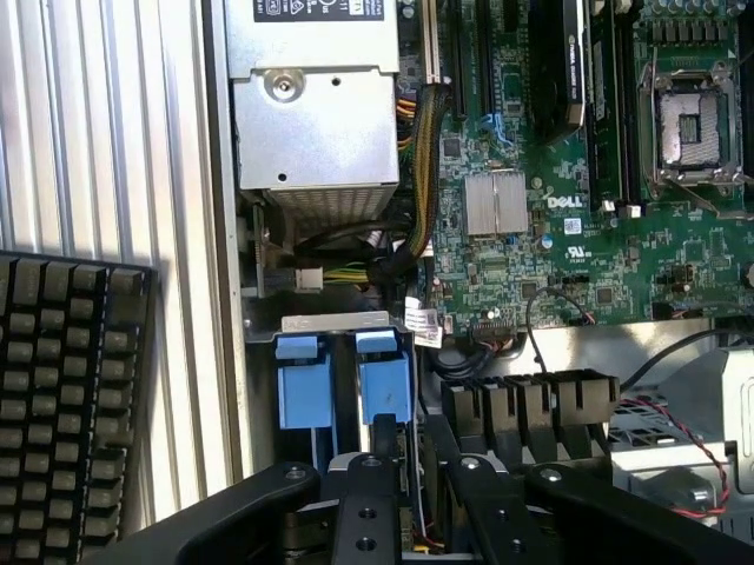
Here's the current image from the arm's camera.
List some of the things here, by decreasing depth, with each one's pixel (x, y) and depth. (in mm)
metal CPU socket: [690, 115], 348 mm
silver heatsink: [495, 203], 330 mm
green motherboard: [640, 213], 330 mm
black cable bundle: [471, 366], 328 mm
black keyboard: [75, 339], 304 mm
black graphics card: [556, 27], 279 mm
black plastic bracket: [533, 396], 267 mm
black plastic bracket: [500, 397], 265 mm
black plastic bracket: [463, 405], 264 mm
black cable bundle: [311, 247], 256 mm
black cable bundle: [431, 108], 250 mm
silver power supply: [312, 80], 181 mm

